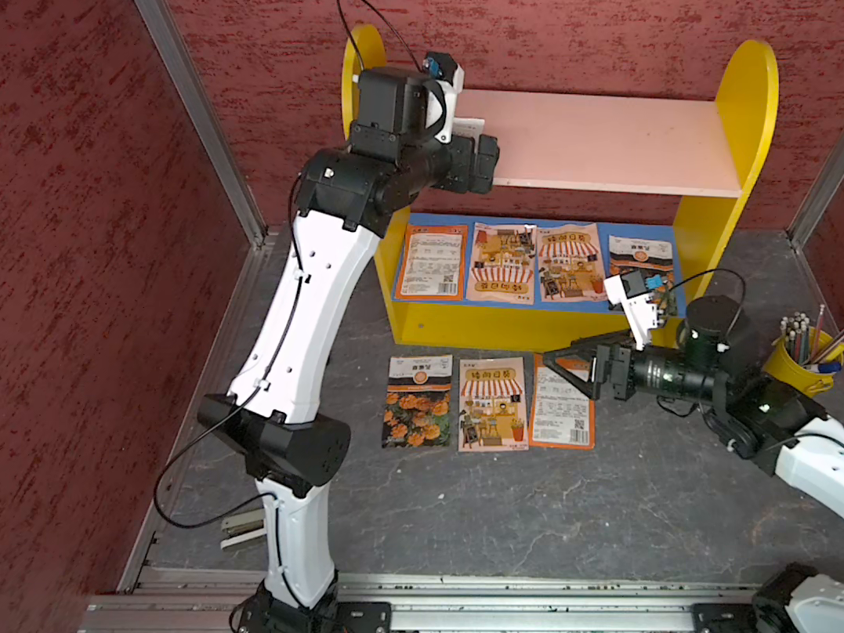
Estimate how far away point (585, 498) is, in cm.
87.5
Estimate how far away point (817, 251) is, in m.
1.22
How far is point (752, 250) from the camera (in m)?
1.20
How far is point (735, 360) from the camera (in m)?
0.55
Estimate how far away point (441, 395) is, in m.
0.98
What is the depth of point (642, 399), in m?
0.98
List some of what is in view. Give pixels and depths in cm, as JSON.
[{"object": "pink shop seed bag", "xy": [491, 390], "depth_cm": 98.5}]
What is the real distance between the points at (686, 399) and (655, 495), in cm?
32.3
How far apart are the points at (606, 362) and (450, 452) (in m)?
0.41
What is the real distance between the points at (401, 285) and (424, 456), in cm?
28.1
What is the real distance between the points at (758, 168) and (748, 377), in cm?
26.8
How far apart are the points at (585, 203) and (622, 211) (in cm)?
8.4
